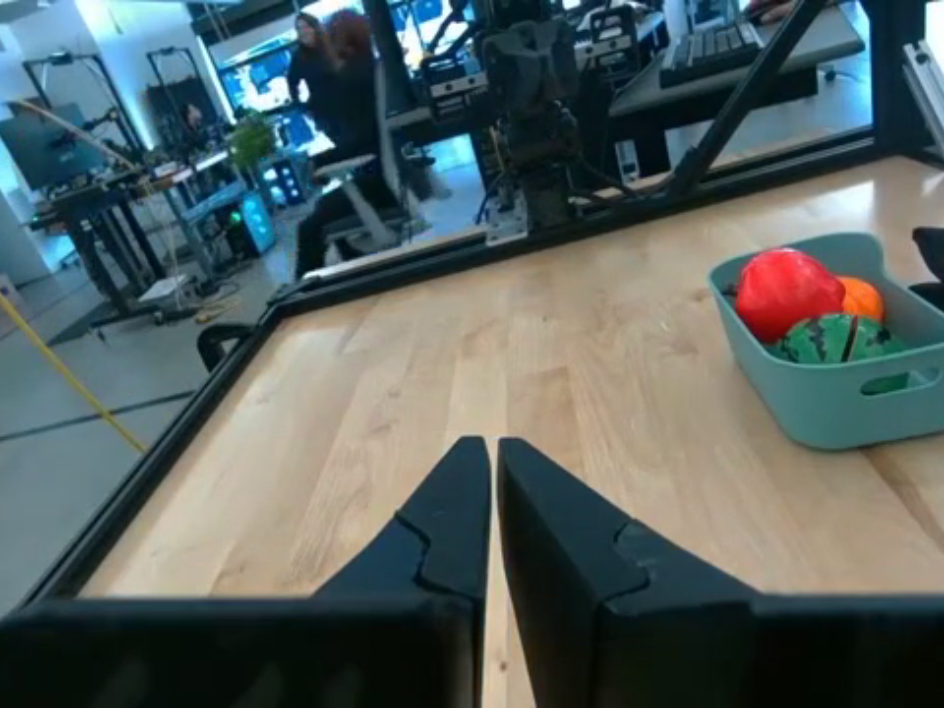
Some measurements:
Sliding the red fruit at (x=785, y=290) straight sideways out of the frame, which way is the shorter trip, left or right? right
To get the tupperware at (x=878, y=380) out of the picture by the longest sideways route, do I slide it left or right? left
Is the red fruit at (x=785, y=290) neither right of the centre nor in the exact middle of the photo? no
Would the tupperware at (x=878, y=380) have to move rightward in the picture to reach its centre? no
